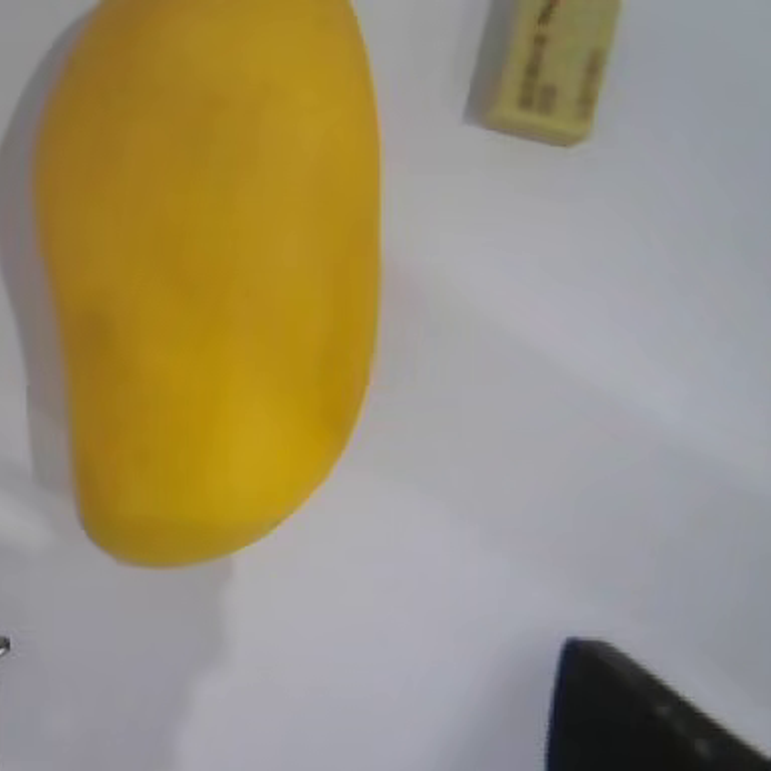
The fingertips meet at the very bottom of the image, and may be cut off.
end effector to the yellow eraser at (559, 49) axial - 12.5 cm
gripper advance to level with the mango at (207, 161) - 7.4 cm
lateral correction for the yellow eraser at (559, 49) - Right
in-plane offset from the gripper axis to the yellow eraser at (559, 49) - 6.2 cm to the right and 7.9 cm up
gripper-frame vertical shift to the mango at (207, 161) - 6.1 cm up
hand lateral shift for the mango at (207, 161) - 1.0 cm to the left
